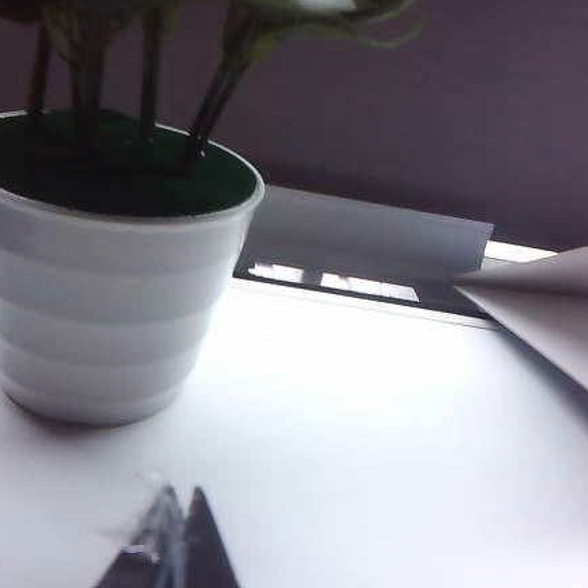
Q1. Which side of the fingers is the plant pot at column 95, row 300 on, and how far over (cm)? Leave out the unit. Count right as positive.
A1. -5.9

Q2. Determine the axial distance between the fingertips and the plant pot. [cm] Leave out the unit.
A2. 17.5

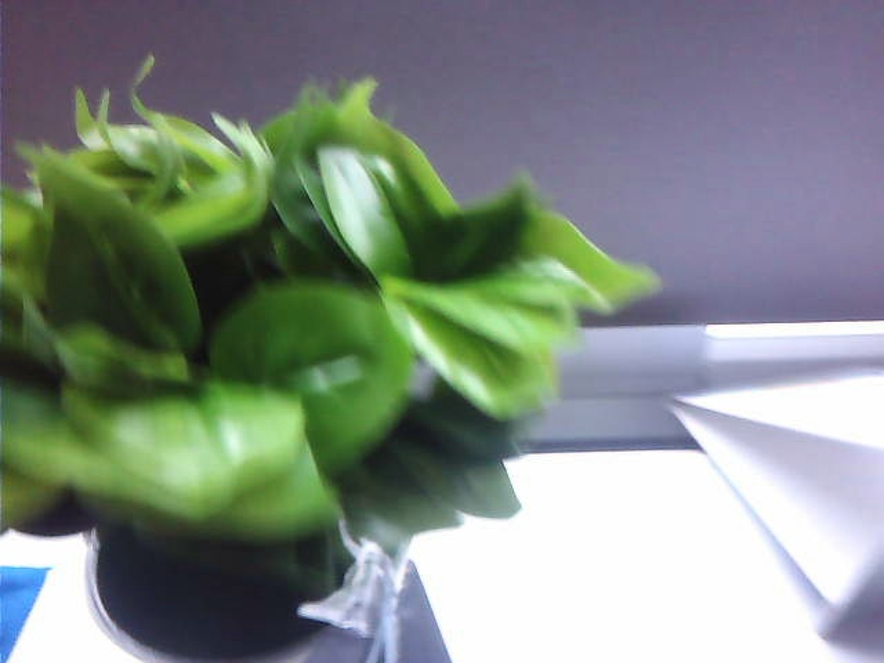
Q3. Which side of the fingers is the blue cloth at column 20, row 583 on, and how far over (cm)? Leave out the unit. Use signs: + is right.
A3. -28.4

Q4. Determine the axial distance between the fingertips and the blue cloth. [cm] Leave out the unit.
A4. 21.9

